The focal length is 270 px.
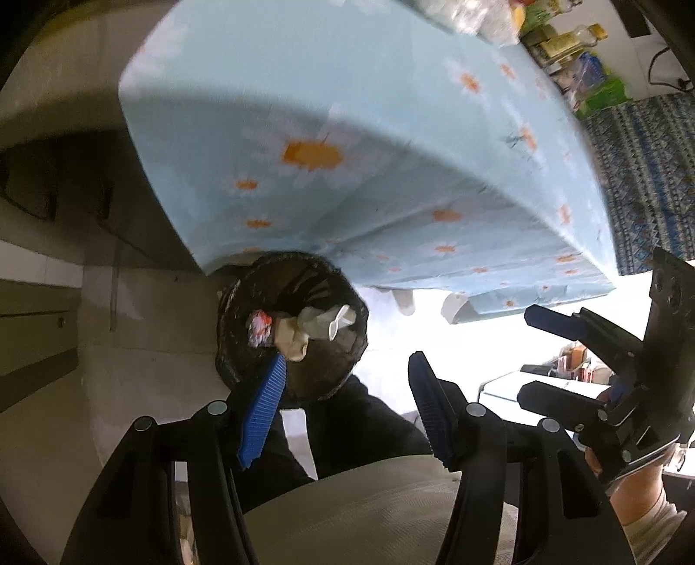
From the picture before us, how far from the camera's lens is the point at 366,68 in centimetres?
8.2

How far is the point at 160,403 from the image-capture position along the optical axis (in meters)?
0.685

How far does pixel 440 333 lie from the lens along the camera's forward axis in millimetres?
1244

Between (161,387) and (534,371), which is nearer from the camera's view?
(161,387)

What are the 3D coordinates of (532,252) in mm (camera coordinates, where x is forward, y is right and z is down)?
(229, 191, -40)

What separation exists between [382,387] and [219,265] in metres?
0.908

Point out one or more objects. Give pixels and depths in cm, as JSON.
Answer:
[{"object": "red-and-white crumpled wrapper", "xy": [260, 327], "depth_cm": 45.5}, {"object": "trash bin", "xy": [292, 324], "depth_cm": 46.5}]

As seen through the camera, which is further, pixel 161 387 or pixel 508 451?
pixel 161 387

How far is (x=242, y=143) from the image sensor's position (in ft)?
0.295

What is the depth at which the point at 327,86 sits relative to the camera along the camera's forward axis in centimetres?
7.4

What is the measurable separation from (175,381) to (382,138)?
3.080 ft

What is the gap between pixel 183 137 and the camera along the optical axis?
3.04 inches

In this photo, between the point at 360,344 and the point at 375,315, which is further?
the point at 375,315

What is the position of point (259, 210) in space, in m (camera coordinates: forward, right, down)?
(0.180, -0.064, -0.058)

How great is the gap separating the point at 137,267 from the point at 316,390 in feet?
2.390

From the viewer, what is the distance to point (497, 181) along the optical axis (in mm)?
117

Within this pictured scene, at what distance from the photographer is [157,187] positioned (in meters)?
0.113

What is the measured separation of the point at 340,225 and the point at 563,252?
0.764 feet
